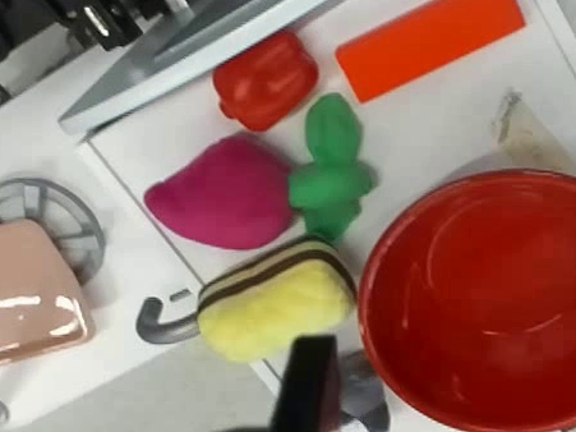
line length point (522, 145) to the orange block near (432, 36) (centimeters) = 7.5
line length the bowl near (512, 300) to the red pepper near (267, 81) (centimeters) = 19.0
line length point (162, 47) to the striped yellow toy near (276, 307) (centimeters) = 14.7
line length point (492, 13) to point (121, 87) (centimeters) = 18.1
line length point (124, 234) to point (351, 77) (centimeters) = 57.2
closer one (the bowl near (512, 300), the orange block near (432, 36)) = orange block
